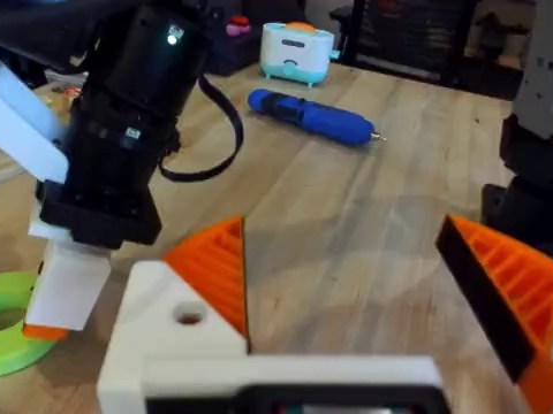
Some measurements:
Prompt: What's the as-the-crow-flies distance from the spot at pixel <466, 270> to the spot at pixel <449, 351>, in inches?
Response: 9.2 in.

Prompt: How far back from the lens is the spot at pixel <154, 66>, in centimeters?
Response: 20.9 cm.

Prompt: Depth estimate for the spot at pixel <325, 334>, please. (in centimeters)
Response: 35.1 cm.

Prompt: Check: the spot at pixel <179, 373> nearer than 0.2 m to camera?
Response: Yep.

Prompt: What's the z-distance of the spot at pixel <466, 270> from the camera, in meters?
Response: 0.155 m.

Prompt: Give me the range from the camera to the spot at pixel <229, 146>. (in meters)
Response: 0.589 m.

